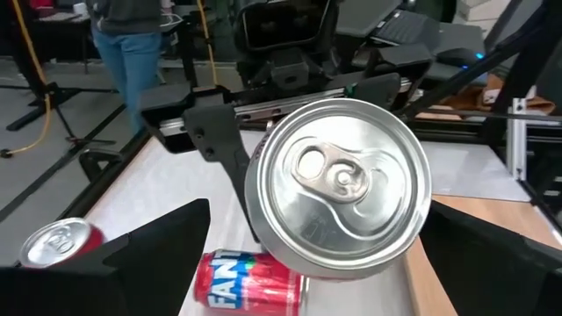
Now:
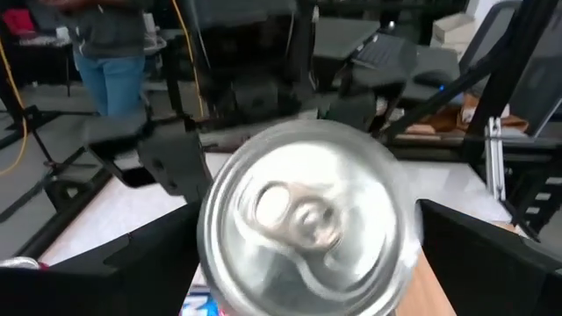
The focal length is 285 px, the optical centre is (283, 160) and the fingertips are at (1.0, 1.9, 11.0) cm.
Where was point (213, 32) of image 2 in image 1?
[256, 9]
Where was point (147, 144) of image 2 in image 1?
[191, 112]
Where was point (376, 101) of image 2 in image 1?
[400, 79]
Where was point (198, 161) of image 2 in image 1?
[235, 131]
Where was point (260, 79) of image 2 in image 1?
[293, 55]
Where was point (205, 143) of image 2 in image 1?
[239, 115]
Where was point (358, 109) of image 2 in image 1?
[383, 86]
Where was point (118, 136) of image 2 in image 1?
[167, 104]
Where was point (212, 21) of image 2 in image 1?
out of view
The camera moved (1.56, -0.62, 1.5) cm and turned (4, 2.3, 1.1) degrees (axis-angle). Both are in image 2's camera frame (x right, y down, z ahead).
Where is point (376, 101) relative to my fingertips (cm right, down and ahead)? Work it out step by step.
Same point in image 1: (400, 79)
Lens distortion: small
Corrected for the turn = (400, 79) rotated by (-4, -2.3, -1.1) degrees = (384, 99)
Parallax in x = 384 - 376 = 8 px, too small to triangulate
Depth ≈ 15.8 cm
Right of the camera = (x - centre x) · depth / focal length = (376 - 283) · 15.8 / 285 = 5.2 cm
Down from the camera = (y - centre y) · depth / focal length = (101 - 160) · 15.8 / 285 = -3.3 cm
From the fingertips = (right, down, depth) - fingertips = (5.2, -3.3, 15.8) - (1.0, 1.9, 11.0) = (4.2, -5.2, 4.8) cm
Between the fingers? no
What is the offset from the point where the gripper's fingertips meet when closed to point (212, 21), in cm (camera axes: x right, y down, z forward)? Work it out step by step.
Same point in image 1: out of view, so can't triangulate
Depth ≈ 12.0 cm
Right of the camera = (x - centre x) · depth / focal length = (212 - 283) · 12.0 / 285 = -3.0 cm
Down from the camera = (y - centre y) · depth / focal length = (21 - 160) · 12.0 / 285 = -5.9 cm
From the fingertips = (right, down, depth) - fingertips = (-3.0, -5.9, 12.0) - (1.0, 1.9, 11.0) = (-4.0, -7.8, 1.0) cm
Between the fingers? no
